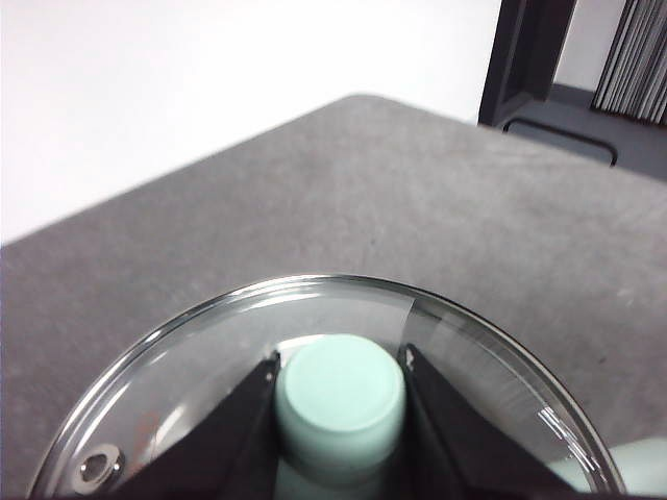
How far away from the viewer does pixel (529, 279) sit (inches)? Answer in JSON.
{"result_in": 19.1}
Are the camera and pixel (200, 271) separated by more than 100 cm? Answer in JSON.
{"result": false}
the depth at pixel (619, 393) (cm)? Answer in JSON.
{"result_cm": 38.0}
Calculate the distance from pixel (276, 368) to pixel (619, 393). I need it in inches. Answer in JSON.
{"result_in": 14.6}
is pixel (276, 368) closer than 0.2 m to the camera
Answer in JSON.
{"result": true}
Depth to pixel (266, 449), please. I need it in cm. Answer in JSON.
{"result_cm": 9.9}
